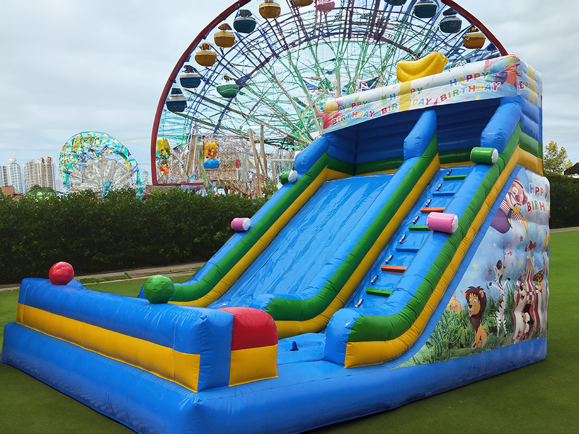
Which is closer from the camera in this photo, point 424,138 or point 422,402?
point 422,402

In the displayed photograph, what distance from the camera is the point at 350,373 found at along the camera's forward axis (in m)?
3.18

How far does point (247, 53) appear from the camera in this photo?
19.6 metres

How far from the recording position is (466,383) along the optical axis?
3.80 m

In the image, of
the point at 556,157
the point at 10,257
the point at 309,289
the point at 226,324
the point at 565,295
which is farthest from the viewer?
the point at 556,157

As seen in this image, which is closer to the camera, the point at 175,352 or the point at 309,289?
the point at 175,352

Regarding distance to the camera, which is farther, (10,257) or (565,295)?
(10,257)

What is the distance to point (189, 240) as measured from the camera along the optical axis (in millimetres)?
10719

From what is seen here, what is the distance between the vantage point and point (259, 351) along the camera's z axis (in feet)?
9.47

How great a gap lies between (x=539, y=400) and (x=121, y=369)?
2.59 m

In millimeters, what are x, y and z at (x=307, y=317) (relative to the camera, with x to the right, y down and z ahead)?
(136, 738, 4141)

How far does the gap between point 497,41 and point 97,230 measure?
1644cm

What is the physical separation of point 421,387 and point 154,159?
1935cm

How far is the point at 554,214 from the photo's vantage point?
56.5 ft

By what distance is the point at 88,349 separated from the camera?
360cm

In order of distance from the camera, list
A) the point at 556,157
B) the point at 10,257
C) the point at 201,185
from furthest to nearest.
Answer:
the point at 556,157
the point at 201,185
the point at 10,257

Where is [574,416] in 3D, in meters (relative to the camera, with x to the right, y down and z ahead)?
(1.68, 1.17, 3.30)

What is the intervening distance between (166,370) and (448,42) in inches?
746

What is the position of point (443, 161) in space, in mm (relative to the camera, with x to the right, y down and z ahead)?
(1541, -558, 5633)

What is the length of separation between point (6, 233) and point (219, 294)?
5.32 metres

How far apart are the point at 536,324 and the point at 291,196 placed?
2578 millimetres

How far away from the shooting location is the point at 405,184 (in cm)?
478

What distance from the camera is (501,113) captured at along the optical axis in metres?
4.58
